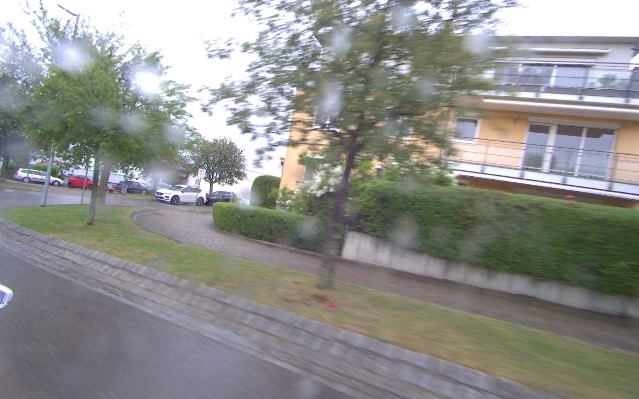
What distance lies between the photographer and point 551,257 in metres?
7.16

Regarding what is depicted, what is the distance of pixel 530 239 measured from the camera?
7.32m

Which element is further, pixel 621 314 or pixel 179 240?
pixel 179 240

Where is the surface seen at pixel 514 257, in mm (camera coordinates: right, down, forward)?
(4421, 1081, 7527)

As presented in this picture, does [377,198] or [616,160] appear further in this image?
[616,160]

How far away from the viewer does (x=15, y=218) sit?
29.7 feet

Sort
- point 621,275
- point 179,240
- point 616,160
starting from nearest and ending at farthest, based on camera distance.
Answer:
point 621,275, point 179,240, point 616,160

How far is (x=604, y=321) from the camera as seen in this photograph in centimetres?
666

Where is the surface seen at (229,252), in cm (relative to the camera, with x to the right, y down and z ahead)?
(-249, 116, 897)

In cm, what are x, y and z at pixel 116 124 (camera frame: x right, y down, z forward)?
(-474, -188, 762)

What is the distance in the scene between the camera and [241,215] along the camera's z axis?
12185mm

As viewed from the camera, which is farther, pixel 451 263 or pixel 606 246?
pixel 451 263

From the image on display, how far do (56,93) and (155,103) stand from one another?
7.98 feet

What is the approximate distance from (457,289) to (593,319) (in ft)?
8.55

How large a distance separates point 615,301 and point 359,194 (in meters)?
6.54

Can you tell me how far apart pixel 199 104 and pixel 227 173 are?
99.5 feet

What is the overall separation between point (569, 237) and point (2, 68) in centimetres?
1317

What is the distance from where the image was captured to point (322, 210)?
10107mm

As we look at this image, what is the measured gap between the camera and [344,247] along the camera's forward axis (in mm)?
9990

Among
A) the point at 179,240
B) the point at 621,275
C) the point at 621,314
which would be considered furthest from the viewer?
the point at 179,240

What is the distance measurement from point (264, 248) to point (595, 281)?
326 inches

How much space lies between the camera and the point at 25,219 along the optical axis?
8797mm

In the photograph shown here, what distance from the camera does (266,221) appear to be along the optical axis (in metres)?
11.1
